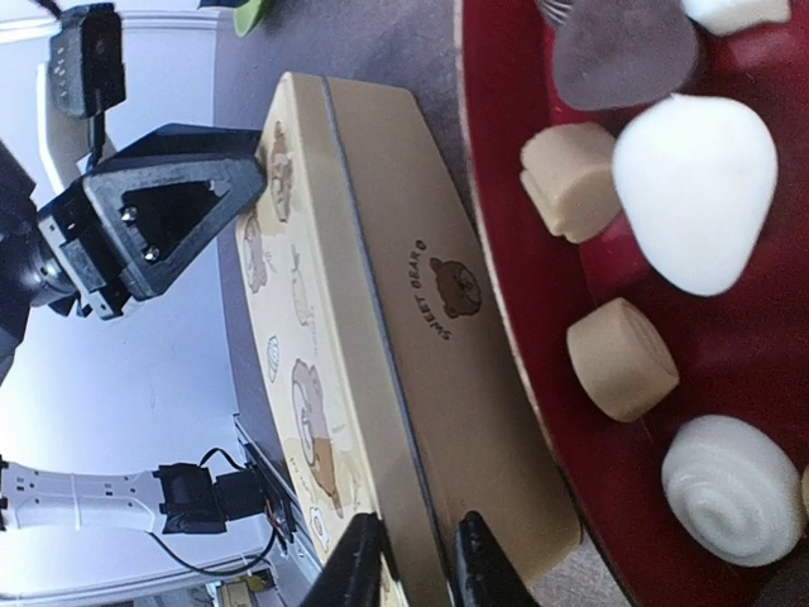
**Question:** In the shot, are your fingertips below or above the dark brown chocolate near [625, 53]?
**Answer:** The fingertips appear below the dark brown chocolate near [625, 53] in the shot.

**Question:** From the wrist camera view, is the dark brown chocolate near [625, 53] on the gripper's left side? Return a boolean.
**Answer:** false

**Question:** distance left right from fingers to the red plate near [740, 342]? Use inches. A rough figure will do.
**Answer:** For the red plate near [740, 342]: 3 in right.

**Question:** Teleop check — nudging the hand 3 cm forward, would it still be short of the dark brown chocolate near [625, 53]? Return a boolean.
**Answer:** false

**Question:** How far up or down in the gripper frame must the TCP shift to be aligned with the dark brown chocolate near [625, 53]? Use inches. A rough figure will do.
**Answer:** Move 4 in up.

